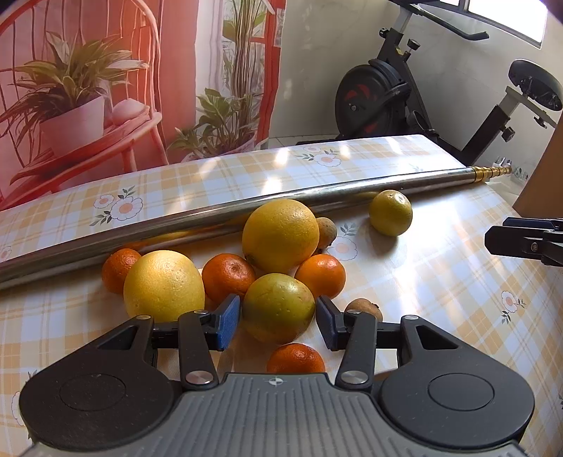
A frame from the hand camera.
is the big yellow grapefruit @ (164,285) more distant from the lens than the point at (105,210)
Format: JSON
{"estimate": false}

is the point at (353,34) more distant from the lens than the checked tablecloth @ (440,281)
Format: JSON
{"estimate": true}

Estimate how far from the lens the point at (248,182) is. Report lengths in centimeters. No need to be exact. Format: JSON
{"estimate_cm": 30}

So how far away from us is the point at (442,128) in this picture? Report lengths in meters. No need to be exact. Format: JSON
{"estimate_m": 0.98}

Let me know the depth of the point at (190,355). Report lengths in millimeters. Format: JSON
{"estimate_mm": 70}

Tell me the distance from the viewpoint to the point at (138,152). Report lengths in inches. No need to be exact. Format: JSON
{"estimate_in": 20}

